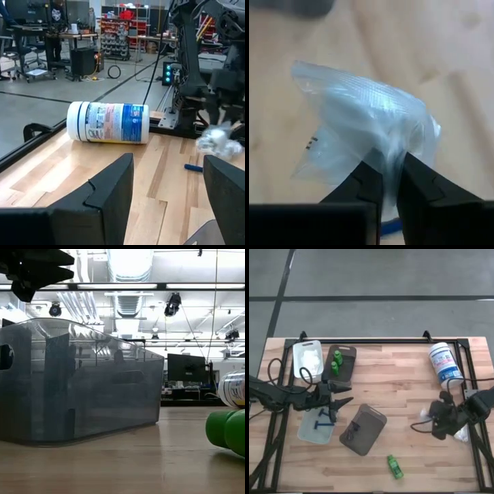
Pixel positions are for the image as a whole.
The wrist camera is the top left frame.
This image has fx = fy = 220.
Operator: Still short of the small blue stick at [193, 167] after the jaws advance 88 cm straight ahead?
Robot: no
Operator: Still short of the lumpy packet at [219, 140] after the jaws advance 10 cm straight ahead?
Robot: yes
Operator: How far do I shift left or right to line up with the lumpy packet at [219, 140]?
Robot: Just about 11.8 cm right.
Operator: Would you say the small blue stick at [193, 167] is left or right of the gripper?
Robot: Right, judging by the image.
